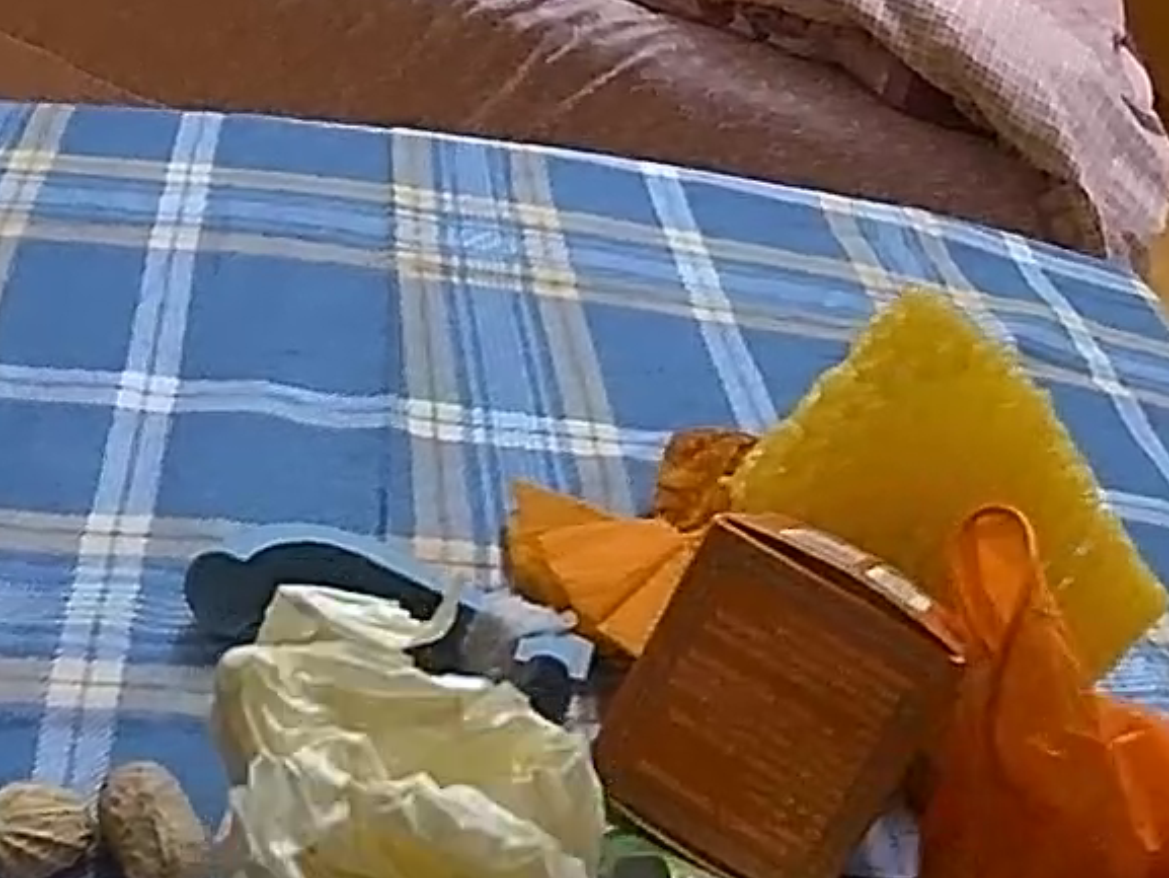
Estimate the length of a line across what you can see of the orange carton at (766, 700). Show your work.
True size ≈ 4.6 cm
Opposite edges: (642, 636), (908, 773)
Size in the image = √((908 − 642)² + (773 − 636)²) = 299 px
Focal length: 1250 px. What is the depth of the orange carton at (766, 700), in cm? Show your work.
Depth = focal length × true size / size in the image = 1250 × 4.6 / 299 = 19.2 cm
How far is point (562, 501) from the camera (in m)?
0.262
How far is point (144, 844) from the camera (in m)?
0.185
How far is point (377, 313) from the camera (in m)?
0.315
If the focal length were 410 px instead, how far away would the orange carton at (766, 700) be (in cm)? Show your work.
Depth = focal length × true size / size in the image = 410 × 4.6 / 299 = 6.3 cm
